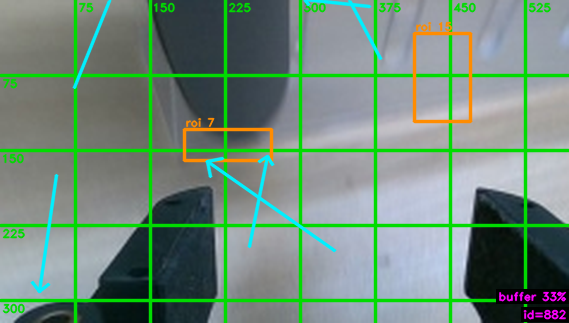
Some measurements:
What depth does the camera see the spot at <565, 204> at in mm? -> Maybe 257 millimetres.
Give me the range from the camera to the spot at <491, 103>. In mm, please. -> Somewhere near 284 millimetres.
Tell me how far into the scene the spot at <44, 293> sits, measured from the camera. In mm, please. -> Close to 177 millimetres.
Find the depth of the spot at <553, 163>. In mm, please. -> Maybe 271 millimetres.
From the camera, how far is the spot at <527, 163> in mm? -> 269 millimetres.
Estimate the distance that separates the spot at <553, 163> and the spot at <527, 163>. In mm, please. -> Roughly 15 millimetres.
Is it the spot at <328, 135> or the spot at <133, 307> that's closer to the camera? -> It looks like the spot at <133, 307> is nearer.
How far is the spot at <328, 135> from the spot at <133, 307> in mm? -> Estimated: 190 millimetres.
